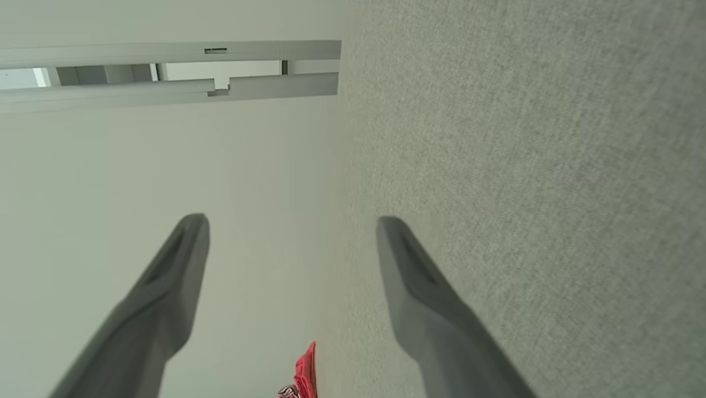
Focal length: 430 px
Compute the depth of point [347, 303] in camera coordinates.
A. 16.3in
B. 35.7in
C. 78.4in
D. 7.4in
A.

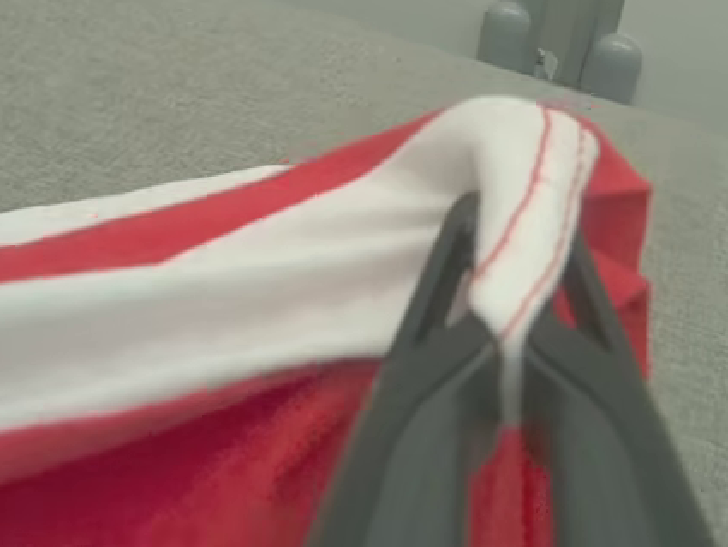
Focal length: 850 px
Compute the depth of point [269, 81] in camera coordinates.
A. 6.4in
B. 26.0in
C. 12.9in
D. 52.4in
C.

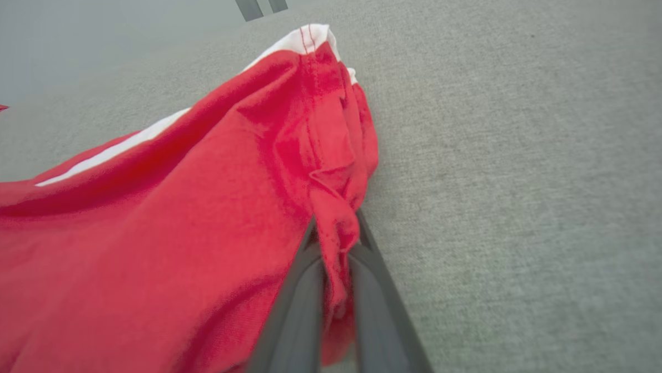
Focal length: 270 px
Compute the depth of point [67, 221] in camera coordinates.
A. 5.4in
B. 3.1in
A.

